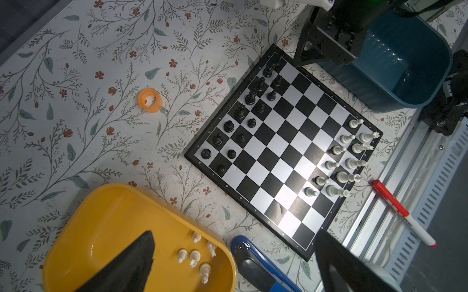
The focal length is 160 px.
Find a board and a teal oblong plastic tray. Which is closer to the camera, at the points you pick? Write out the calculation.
Board: pixel (277, 164), depth ≈ 30.7 cm
Teal oblong plastic tray: pixel (395, 76), depth ≈ 36.6 cm
Compare the depths: 30.7 < 36.6
Answer: board
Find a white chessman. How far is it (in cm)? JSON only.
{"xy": [366, 137], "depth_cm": 31.8}
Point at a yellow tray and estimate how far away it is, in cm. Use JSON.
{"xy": [121, 211], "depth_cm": 28.9}
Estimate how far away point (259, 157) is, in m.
0.307
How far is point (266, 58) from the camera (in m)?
0.335
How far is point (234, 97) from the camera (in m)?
0.319
